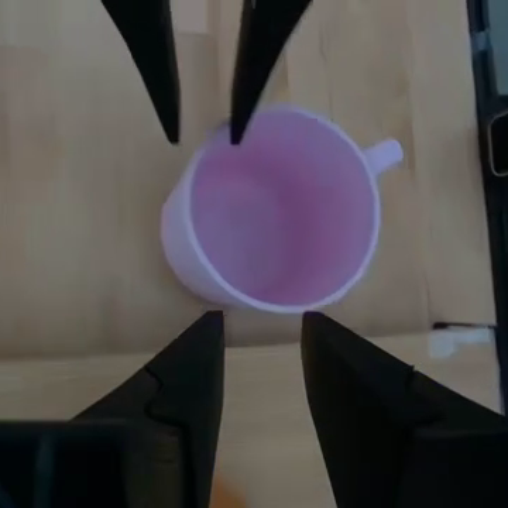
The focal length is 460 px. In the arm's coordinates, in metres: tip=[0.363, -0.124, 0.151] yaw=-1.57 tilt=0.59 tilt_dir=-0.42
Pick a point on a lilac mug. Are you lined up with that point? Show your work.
Lilac mug: pixel (274, 212)
Spot straight below the gripper: (171, 340)
Gap right in the image ≈ 0.053 m
Gap up in the image ≈ 0.071 m
Image right, in the arm's axes = (cos(yaw), sin(yaw)) = (cos(-1.57), sin(-1.57)) = (0.001, -1.000)
Image up, in the arm's axes = (-sin(yaw), cos(yaw)) = (1.000, 0.001)
Move = gap right * image right + gap up * image up = 0.053 * (0.001, -1.000) + 0.071 * (1.000, 0.001) = (0.071, -0.053) m
Target = tip + move = (0.363, -0.124) + (0.071, -0.053) = (0.434, -0.177) m
Distance to move = sqrt(0.071^2 + (-0.053)^2) = 0.089 m
Lined up (within 0.02 m)? 0.089 >= 0.02, so no
